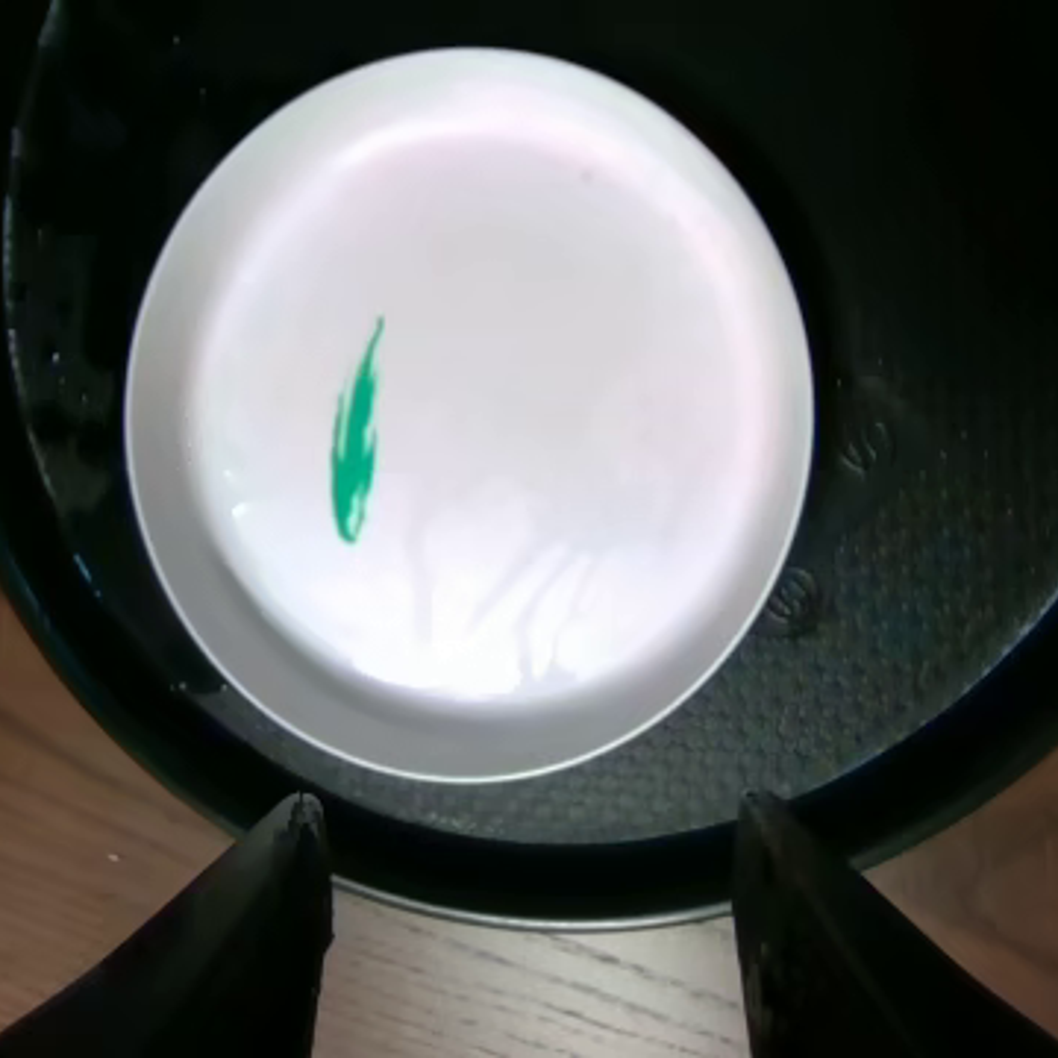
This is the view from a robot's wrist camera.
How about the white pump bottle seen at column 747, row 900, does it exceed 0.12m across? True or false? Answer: not in view
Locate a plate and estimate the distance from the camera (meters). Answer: column 465, row 412, 0.259m
